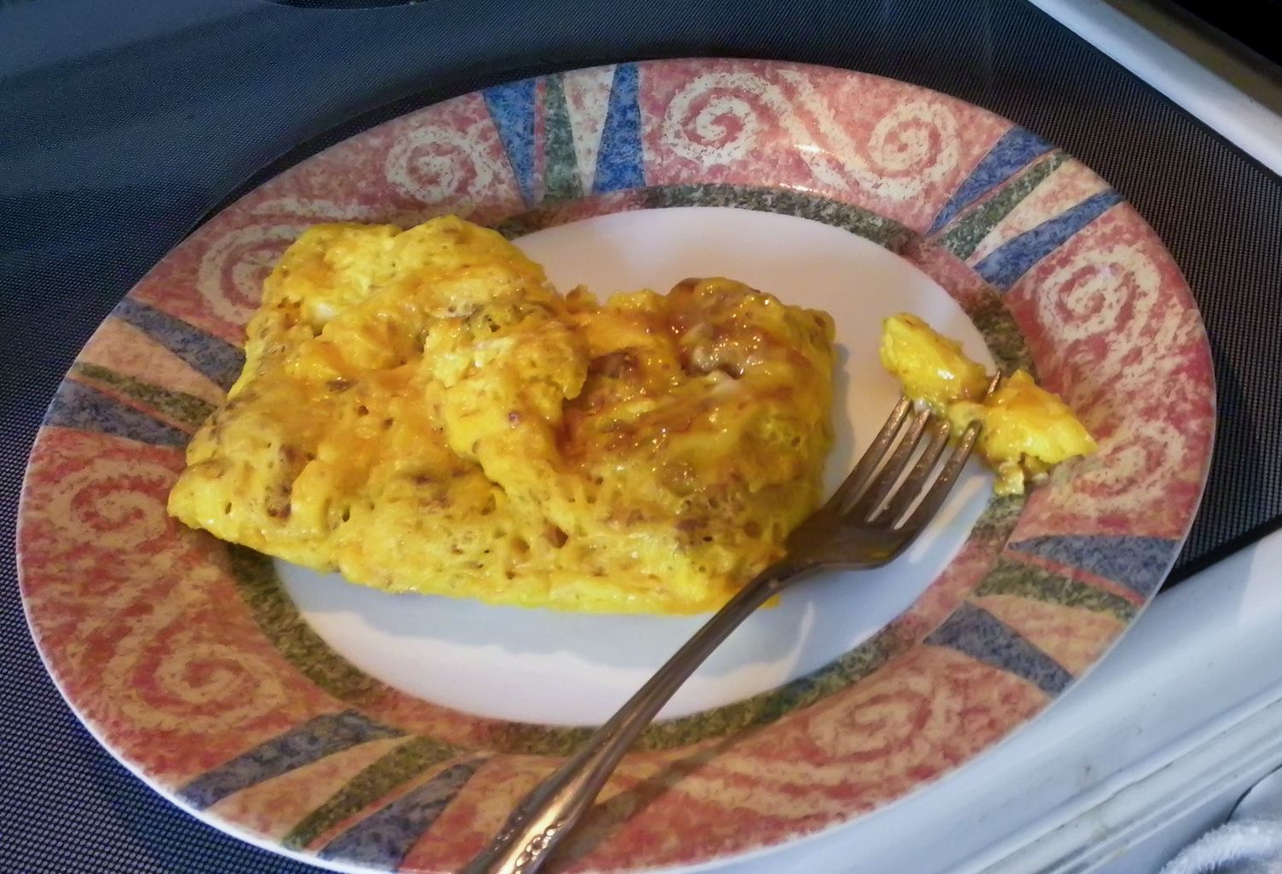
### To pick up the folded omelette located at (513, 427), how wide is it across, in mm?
About 74 mm across.

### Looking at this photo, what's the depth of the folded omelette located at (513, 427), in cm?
The folded omelette located at (513, 427) sits about 34.5 cm away.

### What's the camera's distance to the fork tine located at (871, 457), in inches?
I'd say 14.0 in.

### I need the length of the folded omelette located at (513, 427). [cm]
It measures roughly 13.2 cm.

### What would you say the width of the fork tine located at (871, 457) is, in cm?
The fork tine located at (871, 457): about 0.4 cm.

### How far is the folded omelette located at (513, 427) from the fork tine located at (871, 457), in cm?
Straight line: 7.8 cm.

